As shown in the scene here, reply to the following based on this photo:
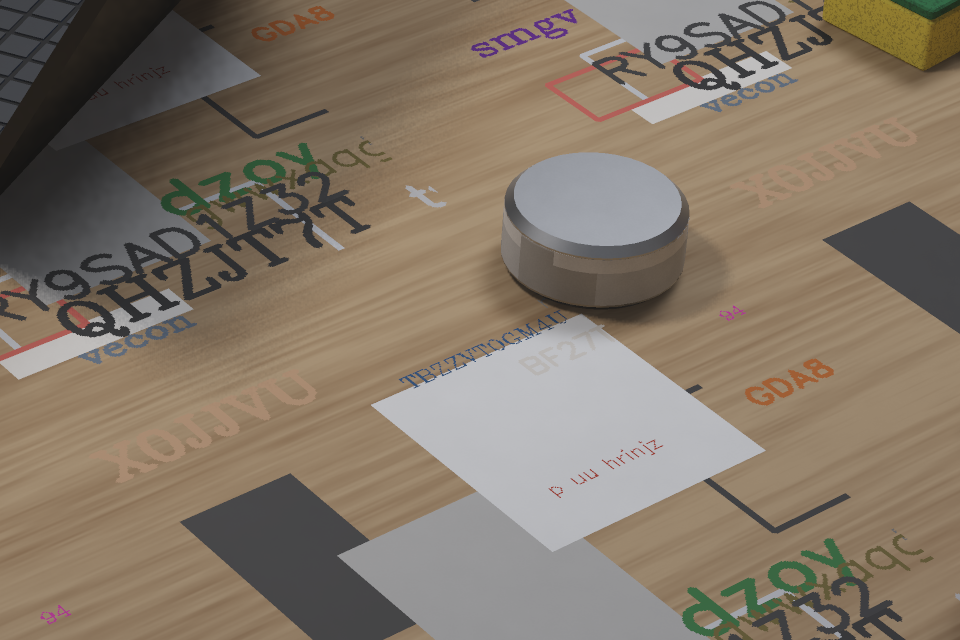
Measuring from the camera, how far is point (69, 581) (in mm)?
1530

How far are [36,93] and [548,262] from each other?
0.791ft

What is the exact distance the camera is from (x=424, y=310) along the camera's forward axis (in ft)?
5.574

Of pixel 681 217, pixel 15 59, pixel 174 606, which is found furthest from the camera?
pixel 15 59

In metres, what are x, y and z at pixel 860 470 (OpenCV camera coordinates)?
(0.164, 0.065, 1.620)

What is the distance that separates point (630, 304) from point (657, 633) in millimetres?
225

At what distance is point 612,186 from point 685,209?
3.6 cm

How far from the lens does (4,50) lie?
1834 millimetres

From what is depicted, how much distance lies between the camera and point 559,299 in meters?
1.703

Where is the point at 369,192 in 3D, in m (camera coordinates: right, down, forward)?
(-0.052, -0.060, 1.774)

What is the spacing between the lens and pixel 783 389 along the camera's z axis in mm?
1665

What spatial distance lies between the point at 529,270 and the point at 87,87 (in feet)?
0.801

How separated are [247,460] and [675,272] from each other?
23.5 cm

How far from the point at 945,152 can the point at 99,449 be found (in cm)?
47.2

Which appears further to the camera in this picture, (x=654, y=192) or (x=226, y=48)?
(x=226, y=48)

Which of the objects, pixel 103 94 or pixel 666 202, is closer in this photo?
pixel 666 202

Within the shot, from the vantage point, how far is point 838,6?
191.3cm

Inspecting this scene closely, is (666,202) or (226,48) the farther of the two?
(226,48)

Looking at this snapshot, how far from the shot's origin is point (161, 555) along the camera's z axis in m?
1.547

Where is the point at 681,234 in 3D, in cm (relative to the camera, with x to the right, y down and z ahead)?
(9.1, -3.9, 170.7)

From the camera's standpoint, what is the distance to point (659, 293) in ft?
5.616

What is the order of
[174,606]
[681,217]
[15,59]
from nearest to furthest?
1. [174,606]
2. [681,217]
3. [15,59]

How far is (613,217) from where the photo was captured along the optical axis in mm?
1706
